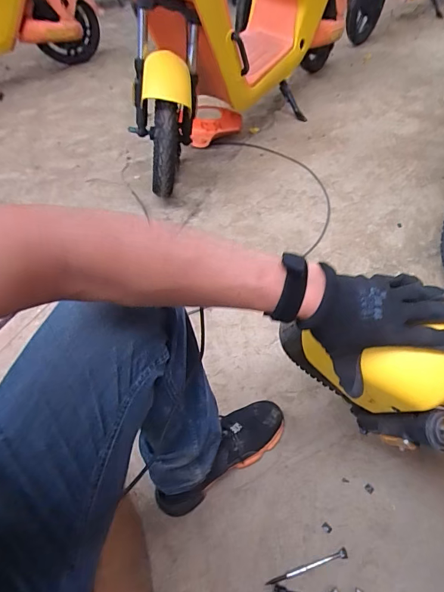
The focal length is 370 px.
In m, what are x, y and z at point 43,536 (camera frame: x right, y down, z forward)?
(-0.162, 0.230, 0.381)

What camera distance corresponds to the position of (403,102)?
153.6cm

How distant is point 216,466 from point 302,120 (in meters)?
1.439

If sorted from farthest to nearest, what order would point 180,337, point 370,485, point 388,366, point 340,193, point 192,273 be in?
1. point 340,193
2. point 370,485
3. point 180,337
4. point 388,366
5. point 192,273

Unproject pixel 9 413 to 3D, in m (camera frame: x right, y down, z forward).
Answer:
(-0.192, 0.113, 0.390)

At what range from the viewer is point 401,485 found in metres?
0.614

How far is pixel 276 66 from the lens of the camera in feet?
4.460

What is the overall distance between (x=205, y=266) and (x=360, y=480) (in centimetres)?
56.5

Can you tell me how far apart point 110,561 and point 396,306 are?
0.502 meters

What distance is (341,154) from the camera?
1.359 metres

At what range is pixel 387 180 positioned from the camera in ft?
3.962

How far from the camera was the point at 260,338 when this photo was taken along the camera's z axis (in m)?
0.899

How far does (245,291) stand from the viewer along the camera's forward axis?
32.4cm

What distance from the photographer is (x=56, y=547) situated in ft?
1.254

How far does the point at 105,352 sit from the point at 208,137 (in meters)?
1.436

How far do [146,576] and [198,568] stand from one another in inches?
3.21

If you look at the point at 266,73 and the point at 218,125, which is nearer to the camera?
the point at 266,73

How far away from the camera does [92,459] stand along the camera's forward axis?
399 millimetres

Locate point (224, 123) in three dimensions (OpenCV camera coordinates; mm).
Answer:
(33, -713, 1592)

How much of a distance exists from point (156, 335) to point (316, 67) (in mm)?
2006

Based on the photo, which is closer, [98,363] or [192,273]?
[192,273]

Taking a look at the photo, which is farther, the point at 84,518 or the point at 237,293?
the point at 84,518

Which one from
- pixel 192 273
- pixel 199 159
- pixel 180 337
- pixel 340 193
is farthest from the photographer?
pixel 199 159
